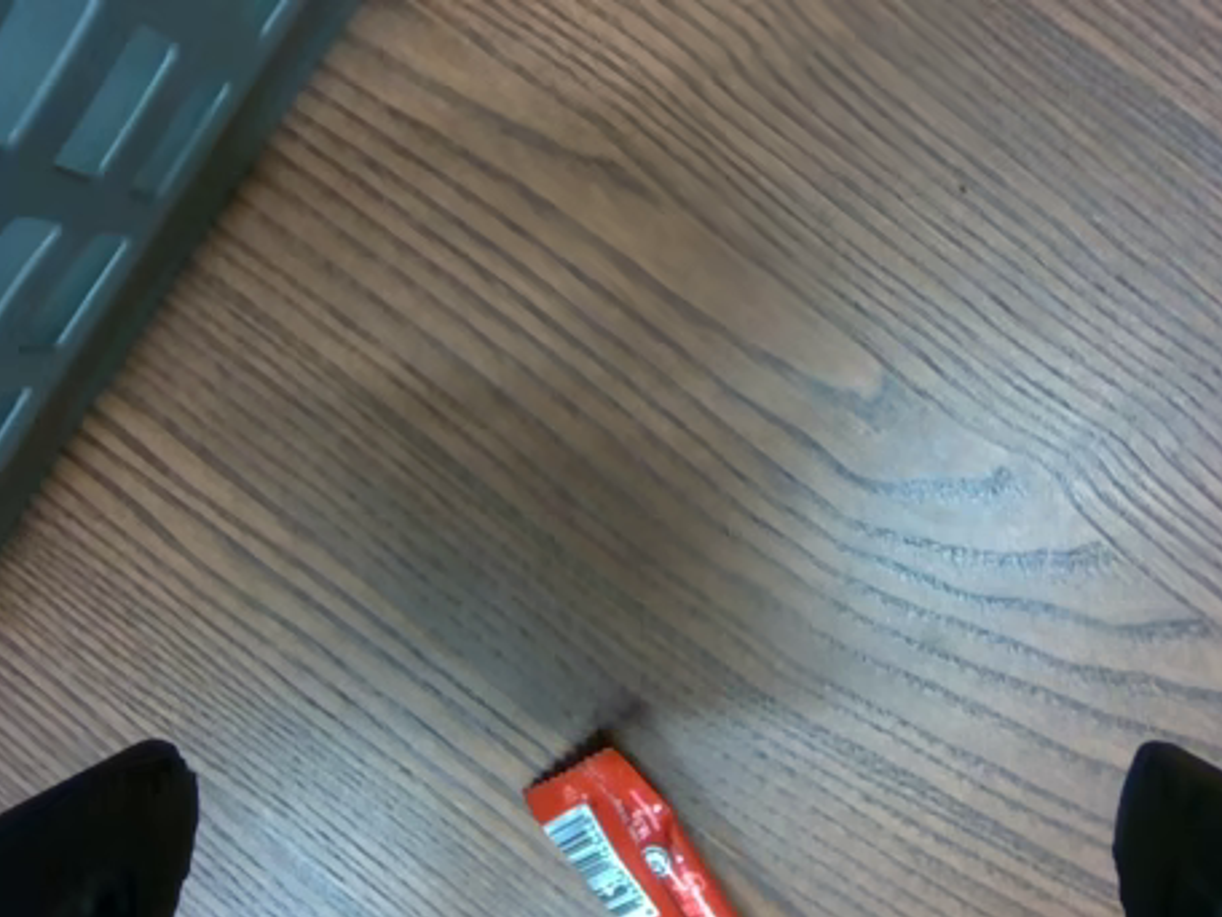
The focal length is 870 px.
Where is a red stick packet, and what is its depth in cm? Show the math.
Pixel: (601, 813)
Edges: (607, 908), (688, 842)
Span in pixels = √((688 - 607)² + (908 - 842)²) = 104 px
Physical span ≈ 2.6 cm
Distance = focal length · physical span / span in pixels = 870 · 2.6 / 104 = 21.8 cm
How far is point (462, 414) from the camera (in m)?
0.221
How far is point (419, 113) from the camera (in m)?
0.215
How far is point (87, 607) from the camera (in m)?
0.229
